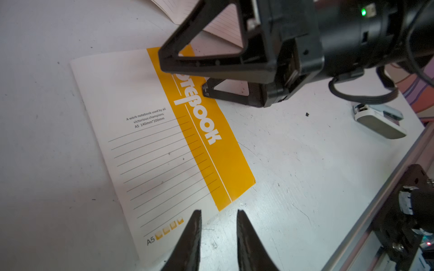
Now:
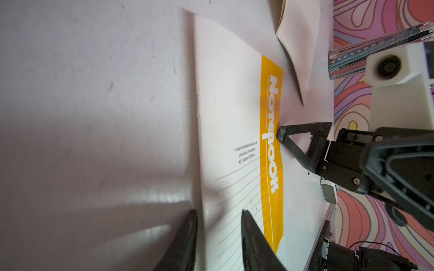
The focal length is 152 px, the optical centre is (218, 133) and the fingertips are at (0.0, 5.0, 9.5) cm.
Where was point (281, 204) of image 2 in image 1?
[236, 151]
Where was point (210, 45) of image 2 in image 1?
[86, 69]
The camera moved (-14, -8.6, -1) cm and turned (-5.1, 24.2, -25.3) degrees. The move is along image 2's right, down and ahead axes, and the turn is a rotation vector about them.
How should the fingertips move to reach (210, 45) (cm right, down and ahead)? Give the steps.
Match in image 1: (86, 69)
Lens distortion: small
With the camera's turn undone = (86, 69) rotated by (5.1, -24.2, 25.3) degrees = (-31, -114)
Disparity in x = -31 - 210 = -241 px
Pixels from centre = -31 - 218 = -249 px
Depth = (focal length * move right - pixels from centre * move ahead) / disparity = (152 * (-14) - (-249) * (-1)) / (-241) = (-2128 - 249) / (-241) = -2377 / (-241) = 9.9 cm
Right of the camera ≈ -0.5 cm
Down from the camera ≈ -5.4 cm
Offset = (right, down, depth) - fingertips = (-0.5, -5.4, 9.9) - (0.0, 5.0, 9.5) = (-0.5, -10.4, 0.4) cm
Between the fingers? no
